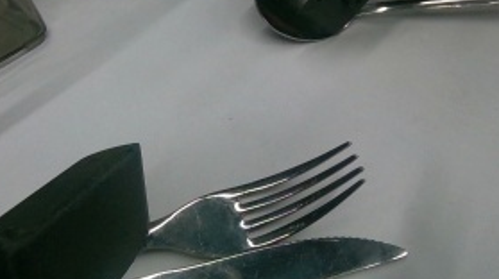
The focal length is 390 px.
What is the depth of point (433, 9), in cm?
21.3
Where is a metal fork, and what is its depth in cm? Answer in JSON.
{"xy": [210, 231], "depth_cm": 12.7}
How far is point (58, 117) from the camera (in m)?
0.152
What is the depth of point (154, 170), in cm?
14.1
